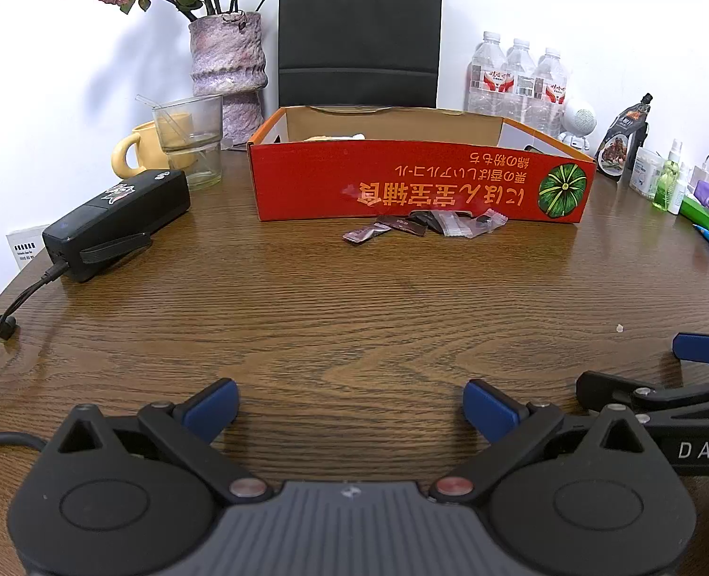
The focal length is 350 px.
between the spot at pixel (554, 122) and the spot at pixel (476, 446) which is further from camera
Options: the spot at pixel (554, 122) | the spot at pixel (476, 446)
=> the spot at pixel (554, 122)
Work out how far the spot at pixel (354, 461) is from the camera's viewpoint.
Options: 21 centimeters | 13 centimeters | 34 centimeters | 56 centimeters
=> 13 centimeters
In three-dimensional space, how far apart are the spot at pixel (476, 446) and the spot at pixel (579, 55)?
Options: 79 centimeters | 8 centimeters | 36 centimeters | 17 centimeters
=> 79 centimeters
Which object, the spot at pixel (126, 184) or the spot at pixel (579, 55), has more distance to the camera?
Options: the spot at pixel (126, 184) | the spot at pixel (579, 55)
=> the spot at pixel (579, 55)
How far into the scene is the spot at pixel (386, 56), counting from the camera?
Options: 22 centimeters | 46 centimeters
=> 46 centimeters
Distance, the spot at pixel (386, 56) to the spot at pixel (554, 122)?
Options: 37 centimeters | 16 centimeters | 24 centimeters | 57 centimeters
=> 37 centimeters
